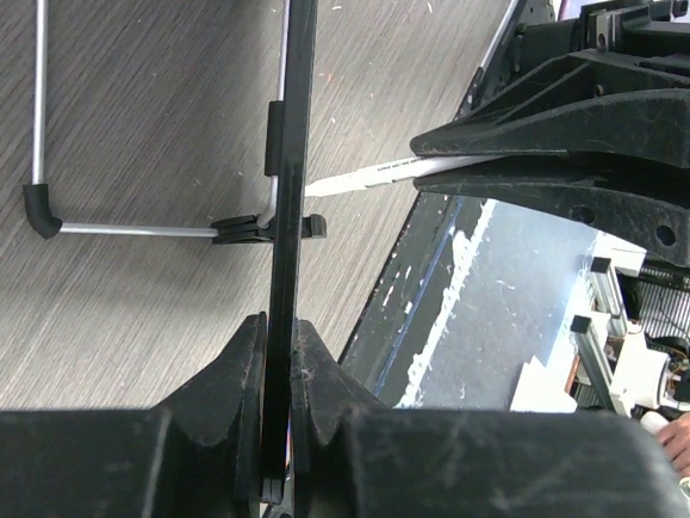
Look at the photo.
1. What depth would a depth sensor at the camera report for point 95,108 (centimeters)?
~24.1cm.
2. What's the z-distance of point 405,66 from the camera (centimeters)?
~43.9cm.
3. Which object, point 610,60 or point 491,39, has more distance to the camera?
Point 491,39.
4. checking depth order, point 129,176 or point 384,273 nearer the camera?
Point 129,176.
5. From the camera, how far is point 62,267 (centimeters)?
~23.8cm.
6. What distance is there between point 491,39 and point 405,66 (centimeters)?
~16.2cm.
